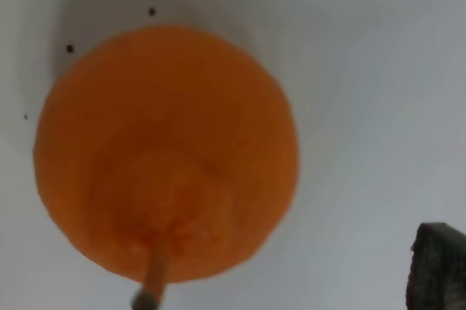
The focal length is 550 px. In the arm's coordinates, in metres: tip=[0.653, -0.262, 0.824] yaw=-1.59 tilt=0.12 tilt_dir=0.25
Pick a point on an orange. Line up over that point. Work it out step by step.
Orange: pixel (167, 153)
Where the gripper would land: (199, 228)
Gap right in the image ≈ -0.008 m
Gap up in the image ≈ 0.017 m
Image right, in the arm's axes = (cos(yaw), sin(yaw)) = (cos(-1.59), sin(-1.59)) = (-0.019, -1.000)
Image up, in the arm's axes = (-sin(yaw), cos(yaw)) = (1.000, -0.019)
Move = gap right × image right + gap up × image up = -0.008 × (-0.019, -1.000) + 0.017 × (1.000, -0.019) = (0.017, 0.008) m
New position = tip + move = (0.653, -0.262) + (0.017, 0.008) = (0.670, -0.254) m
Length of the move = √(0.017² + 0.008²) = 0.019 m
Lined up to begin with (within 0.02 m)? 0.019 < 0.02, so yes
